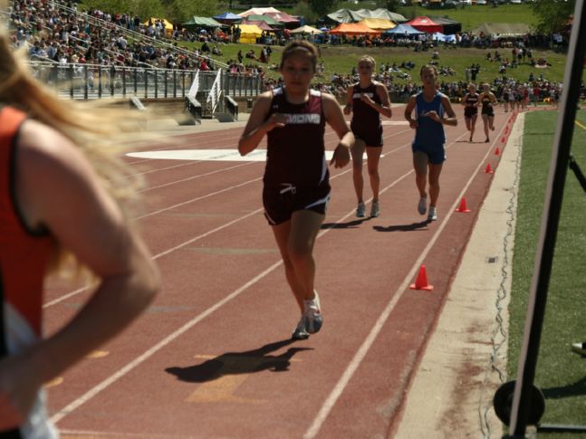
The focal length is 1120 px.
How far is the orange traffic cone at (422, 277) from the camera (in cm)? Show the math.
Endpoints: (421, 265), (421, 290)
Actual size ≈ 23.2 cm
Apparent size = 290 - 265 = 25 px
Distance from the camera = focal length × actual size / apparent size = 1120 × 23.2 / 25 = 1039.4 cm
